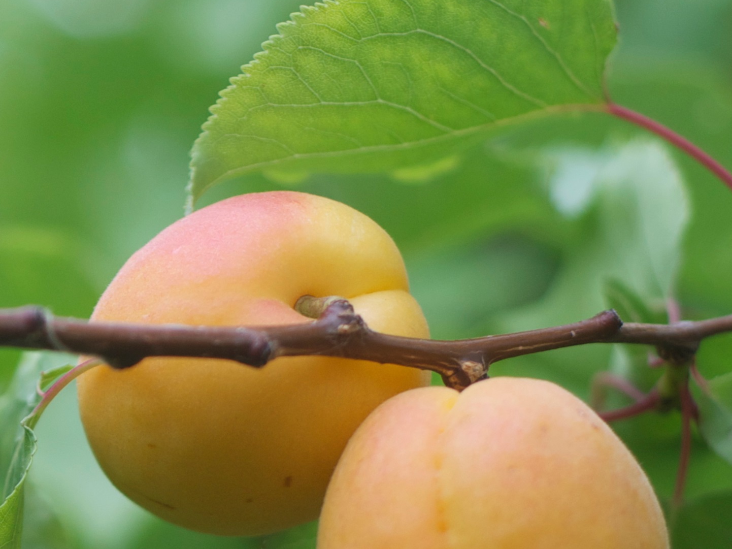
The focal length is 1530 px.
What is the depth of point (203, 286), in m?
0.186
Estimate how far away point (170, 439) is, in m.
0.186
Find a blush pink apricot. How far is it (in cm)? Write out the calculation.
Pixel: (227, 404)
Endpoints: (159, 514), (334, 204)
Apparent size = √((334 − 159)² + (514 − 204)²) = 356 px
Actual size ≈ 4.4 cm
Distance from the camera = focal length × actual size / apparent size = 1530 × 4.4 / 356 = 18.9 cm
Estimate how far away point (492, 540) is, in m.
0.172
